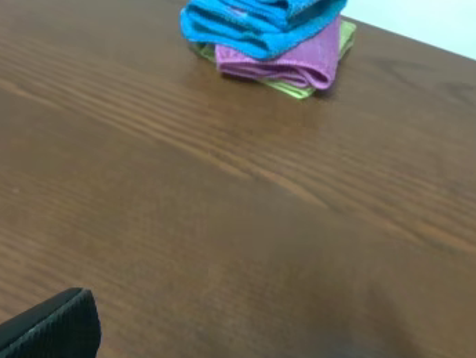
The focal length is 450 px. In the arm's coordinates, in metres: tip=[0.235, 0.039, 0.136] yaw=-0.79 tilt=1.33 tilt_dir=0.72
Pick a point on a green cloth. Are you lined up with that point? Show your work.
Green cloth: pixel (203, 49)
Spot straight below the gripper: below the picture
Error right in the picture ≈ -0.065 m
Error up in the picture ≈ 0.343 m
Picture right, in the arm's axes = (cos(yaw), sin(yaw)) = (cos(-0.79), sin(-0.79)) = (0.704, -0.710)
Picture up, in the arm's axes = (-sin(yaw), cos(yaw)) = (0.710, 0.704)
Move = error right × picture right + error up × picture up = -0.065 × (0.704, -0.710) + 0.343 × (0.710, 0.704) = (0.198, 0.288) m
Target = tip + move = (0.235, 0.039) + (0.198, 0.288) = (0.433, 0.327) m
Distance to move = √(0.198² + 0.288²) = 0.349 m
Lined up (within 0.02 m)? 0.349 ≥ 0.02, so no
